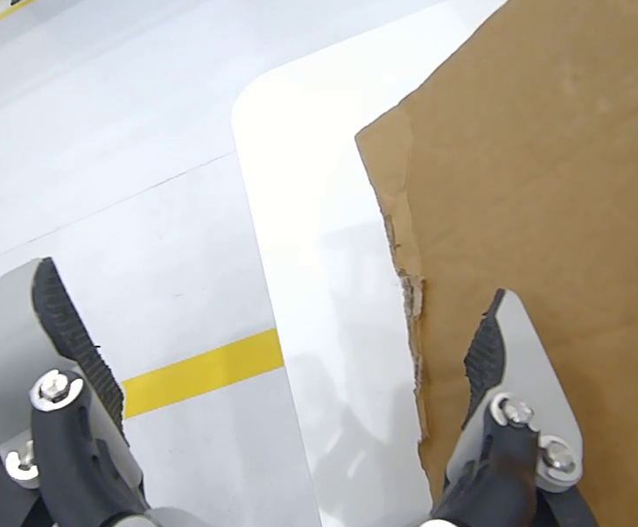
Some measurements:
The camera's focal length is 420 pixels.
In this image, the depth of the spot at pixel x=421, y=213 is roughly 0.17 m.
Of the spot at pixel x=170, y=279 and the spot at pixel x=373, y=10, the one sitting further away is the spot at pixel x=373, y=10.
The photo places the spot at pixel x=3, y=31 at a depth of 2.04 m.
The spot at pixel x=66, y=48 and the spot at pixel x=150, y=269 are 1.33 m apart.
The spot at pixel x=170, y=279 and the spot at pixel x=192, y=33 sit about 1.04 m from each other.
